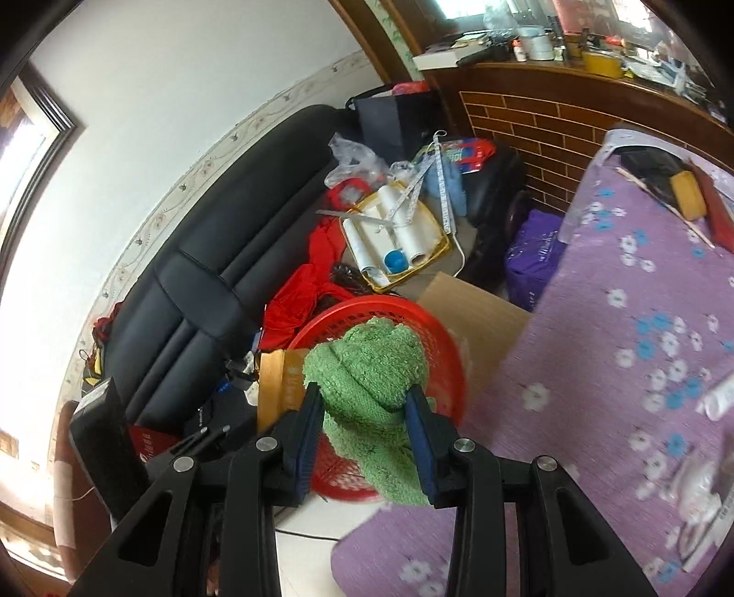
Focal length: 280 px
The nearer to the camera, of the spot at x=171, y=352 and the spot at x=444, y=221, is the spot at x=444, y=221.
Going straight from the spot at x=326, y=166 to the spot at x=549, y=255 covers 86.0 centimetres.
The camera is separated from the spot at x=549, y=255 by 76.1 centimetres.
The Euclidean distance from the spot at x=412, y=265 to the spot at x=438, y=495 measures 66.7 centimetres.
